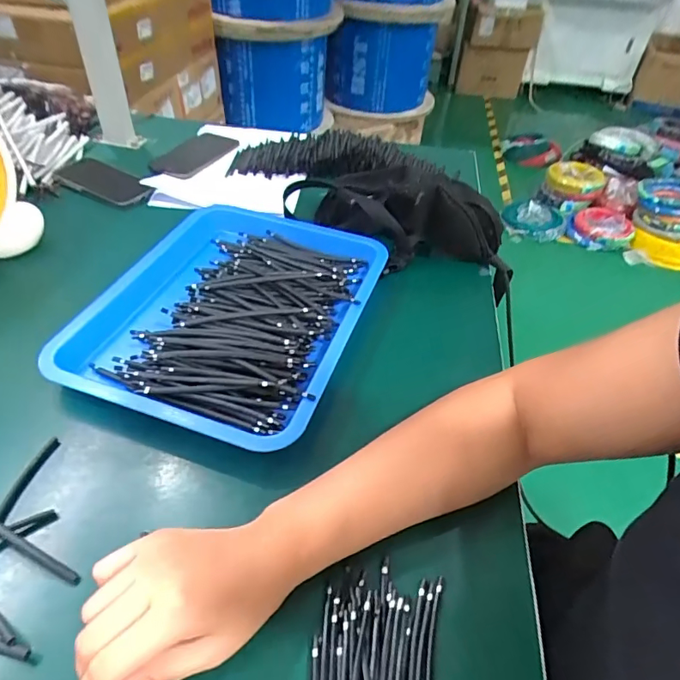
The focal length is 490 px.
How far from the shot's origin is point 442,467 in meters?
0.374

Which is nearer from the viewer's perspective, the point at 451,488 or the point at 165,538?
the point at 165,538

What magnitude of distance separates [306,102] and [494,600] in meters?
2.046

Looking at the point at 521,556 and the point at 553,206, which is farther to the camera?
the point at 553,206

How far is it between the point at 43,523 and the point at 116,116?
74.3cm

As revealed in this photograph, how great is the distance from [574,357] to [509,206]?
2.117 m

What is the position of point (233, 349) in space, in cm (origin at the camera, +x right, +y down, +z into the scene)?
(-10.1, 0.9, 46.3)

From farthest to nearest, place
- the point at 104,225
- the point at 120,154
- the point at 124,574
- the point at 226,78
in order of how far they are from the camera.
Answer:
the point at 226,78 → the point at 120,154 → the point at 104,225 → the point at 124,574

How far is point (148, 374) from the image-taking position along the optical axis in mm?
452

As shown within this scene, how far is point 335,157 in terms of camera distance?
0.780 meters

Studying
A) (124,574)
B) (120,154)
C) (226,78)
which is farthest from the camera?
(226,78)

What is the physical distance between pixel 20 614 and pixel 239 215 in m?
0.479

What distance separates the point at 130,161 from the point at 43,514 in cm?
58.9

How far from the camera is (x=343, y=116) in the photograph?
2.328m

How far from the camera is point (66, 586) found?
0.344 meters

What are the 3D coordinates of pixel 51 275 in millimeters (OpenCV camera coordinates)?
(-383, -86, 648)

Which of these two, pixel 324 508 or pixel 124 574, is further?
pixel 324 508

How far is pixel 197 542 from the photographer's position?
31.4 cm

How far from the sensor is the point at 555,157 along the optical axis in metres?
2.593

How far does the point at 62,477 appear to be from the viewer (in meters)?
0.404

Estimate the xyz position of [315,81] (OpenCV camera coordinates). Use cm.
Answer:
(-10.2, -107.6, 203.5)

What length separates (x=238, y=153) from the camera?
32.26 inches

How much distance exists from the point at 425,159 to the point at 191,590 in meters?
0.760
